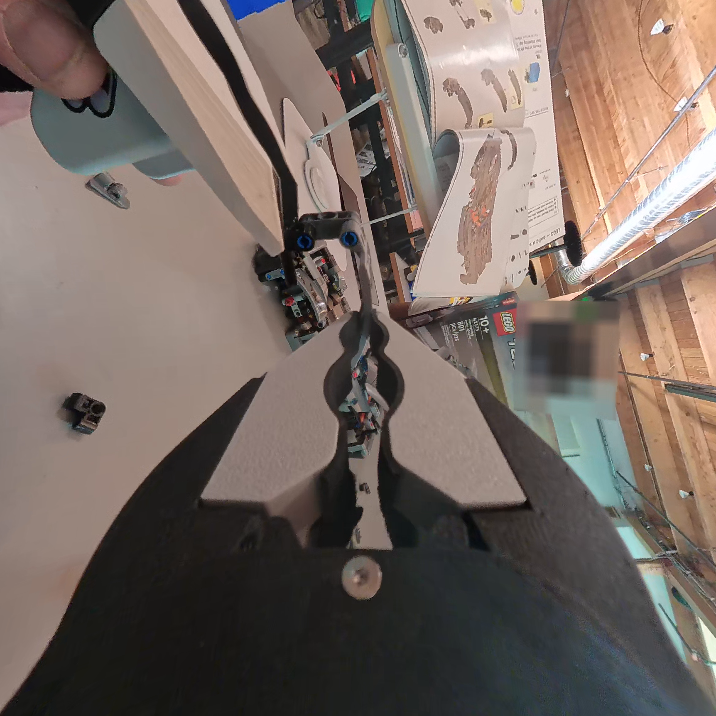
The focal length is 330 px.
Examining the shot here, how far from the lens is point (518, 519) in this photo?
0.202 ft

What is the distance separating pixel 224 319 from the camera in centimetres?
27.9

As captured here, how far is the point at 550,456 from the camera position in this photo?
0.07 m

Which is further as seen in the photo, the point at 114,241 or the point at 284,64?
the point at 284,64

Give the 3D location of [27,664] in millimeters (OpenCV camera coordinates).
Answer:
(-131, 122, 141)

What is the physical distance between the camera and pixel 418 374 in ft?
0.31

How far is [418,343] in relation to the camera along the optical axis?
10.9 centimetres

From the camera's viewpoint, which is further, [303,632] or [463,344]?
[463,344]

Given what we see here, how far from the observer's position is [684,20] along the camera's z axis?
2.58 m

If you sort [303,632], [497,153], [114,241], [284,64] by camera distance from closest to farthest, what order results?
[303,632] < [114,241] < [497,153] < [284,64]

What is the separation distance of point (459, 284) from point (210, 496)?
19.42 inches

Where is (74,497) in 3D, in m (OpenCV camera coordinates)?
(-0.134, 0.065, 0.165)

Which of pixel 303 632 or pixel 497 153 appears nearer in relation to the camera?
pixel 303 632

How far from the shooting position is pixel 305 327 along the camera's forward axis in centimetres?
36.5

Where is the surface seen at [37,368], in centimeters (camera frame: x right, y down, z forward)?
(-15.0, 0.4, 16.0)

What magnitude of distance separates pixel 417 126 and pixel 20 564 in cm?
49.3

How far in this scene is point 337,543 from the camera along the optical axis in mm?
343

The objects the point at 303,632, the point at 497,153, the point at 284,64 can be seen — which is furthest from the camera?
the point at 284,64

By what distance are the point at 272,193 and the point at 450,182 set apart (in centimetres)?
39.9

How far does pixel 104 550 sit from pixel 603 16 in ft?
20.80

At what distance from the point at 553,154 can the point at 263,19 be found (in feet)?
1.61

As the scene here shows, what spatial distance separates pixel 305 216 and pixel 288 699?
121 mm

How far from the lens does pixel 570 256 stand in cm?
289.3
